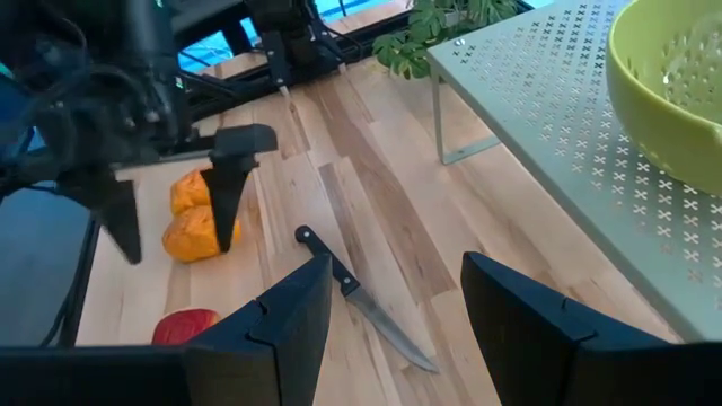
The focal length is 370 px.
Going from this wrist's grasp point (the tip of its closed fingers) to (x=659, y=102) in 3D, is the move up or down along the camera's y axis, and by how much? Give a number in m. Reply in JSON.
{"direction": "up", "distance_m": 0.060}

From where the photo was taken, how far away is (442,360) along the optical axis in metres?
0.312

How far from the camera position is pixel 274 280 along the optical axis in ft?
1.301

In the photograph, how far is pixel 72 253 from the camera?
1.606 feet

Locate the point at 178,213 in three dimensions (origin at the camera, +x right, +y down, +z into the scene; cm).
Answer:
(-23.1, 1.1, 44.4)

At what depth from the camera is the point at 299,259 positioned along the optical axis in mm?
407

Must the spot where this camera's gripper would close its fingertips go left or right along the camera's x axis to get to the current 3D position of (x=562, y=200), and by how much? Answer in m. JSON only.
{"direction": "right", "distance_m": 0.105}

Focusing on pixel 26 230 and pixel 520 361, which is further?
pixel 26 230

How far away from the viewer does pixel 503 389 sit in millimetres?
82

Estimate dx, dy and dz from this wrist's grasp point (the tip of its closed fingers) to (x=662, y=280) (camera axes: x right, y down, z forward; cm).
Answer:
(13.1, 1.8, 6.4)

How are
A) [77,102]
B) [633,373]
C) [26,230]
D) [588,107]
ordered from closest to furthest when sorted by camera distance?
[633,373] < [77,102] < [588,107] < [26,230]

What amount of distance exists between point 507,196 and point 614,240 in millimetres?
215

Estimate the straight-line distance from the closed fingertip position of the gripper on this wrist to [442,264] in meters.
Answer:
0.270

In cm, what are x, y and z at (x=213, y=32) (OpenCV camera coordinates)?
(-34.7, -38.7, 81.4)

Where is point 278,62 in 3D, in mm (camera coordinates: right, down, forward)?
(-154, -243, 623)

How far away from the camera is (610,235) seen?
0.632 ft

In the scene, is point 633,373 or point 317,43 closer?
point 633,373

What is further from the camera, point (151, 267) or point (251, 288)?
point (151, 267)

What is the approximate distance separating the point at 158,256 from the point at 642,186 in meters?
0.491

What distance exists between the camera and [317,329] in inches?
3.40

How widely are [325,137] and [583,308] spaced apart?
48.7 centimetres

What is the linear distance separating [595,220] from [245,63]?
2.236 feet

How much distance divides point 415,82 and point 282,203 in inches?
11.10

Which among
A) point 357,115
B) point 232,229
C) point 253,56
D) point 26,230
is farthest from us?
point 26,230

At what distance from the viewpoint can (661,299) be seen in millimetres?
170

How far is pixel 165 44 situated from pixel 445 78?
0.746 ft

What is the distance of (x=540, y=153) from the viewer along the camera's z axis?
0.235 m
